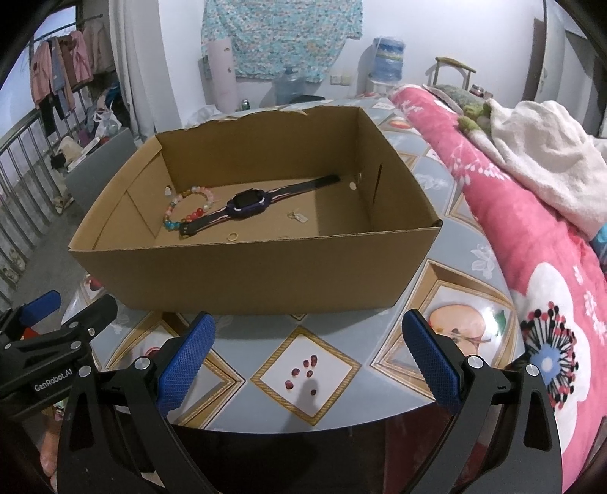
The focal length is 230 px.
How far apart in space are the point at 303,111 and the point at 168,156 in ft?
0.689

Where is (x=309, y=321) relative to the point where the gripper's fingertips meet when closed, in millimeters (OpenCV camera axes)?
(-1, 28, 76)

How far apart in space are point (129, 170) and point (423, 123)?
611 millimetres

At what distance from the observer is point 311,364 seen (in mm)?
181

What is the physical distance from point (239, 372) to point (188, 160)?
29.3 centimetres

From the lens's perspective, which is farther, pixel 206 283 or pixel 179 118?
pixel 179 118

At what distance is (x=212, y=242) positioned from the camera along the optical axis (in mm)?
268

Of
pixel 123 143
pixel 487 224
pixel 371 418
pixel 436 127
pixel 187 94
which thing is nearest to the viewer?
pixel 371 418

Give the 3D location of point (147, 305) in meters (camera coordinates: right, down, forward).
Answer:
(-0.166, 0.057, 0.193)

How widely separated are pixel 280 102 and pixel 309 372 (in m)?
2.015

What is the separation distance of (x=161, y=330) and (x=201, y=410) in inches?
3.70

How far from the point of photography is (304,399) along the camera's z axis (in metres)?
0.162

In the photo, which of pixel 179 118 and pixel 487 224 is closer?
pixel 487 224

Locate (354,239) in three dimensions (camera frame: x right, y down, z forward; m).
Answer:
(0.024, -0.005, 0.123)

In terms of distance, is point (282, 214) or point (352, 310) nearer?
point (352, 310)

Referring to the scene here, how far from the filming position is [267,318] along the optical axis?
8.21 inches

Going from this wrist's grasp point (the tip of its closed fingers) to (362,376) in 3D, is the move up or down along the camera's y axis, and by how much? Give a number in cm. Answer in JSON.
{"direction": "down", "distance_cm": 6.9}

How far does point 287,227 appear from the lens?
27.7 centimetres

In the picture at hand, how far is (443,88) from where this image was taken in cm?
56.1

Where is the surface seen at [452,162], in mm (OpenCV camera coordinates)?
(267, -164, 357)

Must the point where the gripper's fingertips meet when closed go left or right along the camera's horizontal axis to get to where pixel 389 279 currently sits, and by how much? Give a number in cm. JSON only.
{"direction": "right", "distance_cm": 5.7}

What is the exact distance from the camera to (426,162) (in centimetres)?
34.3

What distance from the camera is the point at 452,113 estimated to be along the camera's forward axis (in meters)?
0.498

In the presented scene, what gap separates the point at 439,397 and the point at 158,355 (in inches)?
4.11

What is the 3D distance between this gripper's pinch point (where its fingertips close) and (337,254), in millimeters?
37

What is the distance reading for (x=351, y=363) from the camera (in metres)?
0.180

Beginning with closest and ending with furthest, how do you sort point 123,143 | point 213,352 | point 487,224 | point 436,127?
point 213,352 < point 487,224 < point 436,127 < point 123,143
